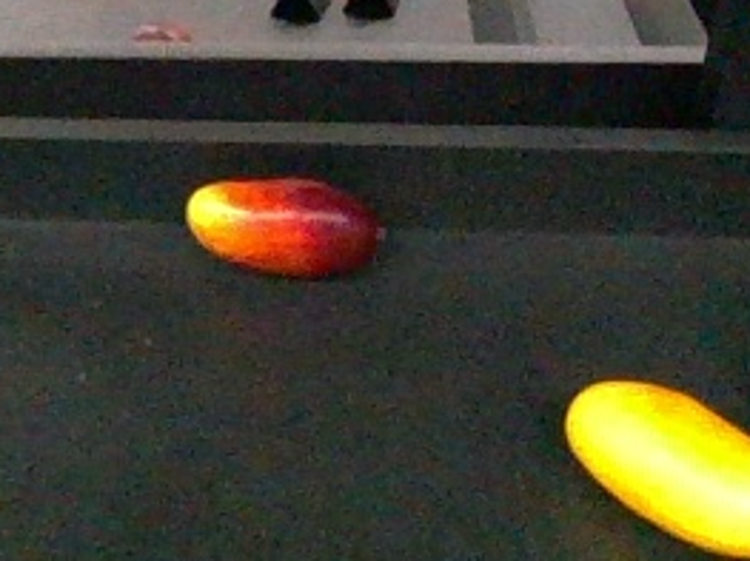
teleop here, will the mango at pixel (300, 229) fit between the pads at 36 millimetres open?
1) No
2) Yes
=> 1
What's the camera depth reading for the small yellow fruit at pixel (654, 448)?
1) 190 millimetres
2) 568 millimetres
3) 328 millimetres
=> 2
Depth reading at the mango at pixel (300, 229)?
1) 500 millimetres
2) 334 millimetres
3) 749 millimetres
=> 3
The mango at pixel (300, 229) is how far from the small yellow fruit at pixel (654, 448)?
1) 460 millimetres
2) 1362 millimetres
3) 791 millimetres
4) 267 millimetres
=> 4
